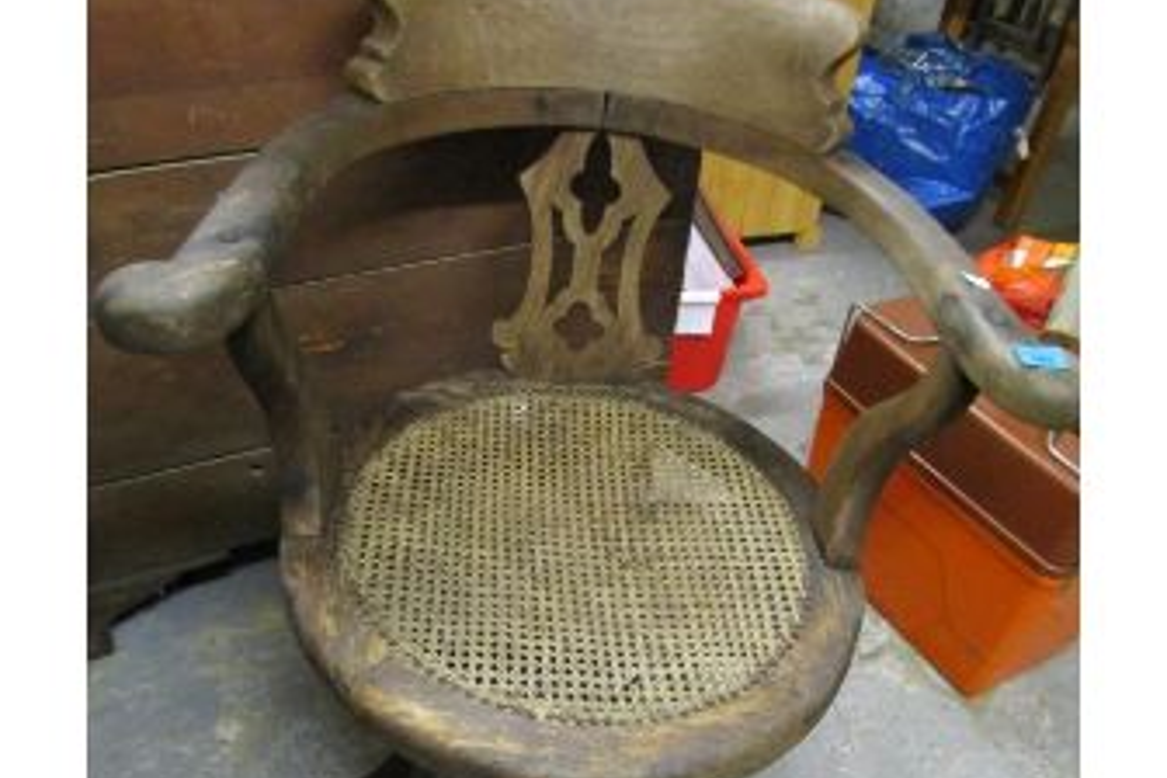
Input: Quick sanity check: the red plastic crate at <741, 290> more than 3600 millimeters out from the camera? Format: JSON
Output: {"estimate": false}
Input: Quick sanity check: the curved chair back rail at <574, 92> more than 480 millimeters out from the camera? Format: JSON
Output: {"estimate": true}
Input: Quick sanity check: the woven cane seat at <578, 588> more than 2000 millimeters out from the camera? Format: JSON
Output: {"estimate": false}
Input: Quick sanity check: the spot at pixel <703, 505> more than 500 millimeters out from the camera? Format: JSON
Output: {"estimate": true}
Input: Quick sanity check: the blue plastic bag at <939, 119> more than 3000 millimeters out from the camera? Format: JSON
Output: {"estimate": false}
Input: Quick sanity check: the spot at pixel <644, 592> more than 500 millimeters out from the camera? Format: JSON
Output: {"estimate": true}
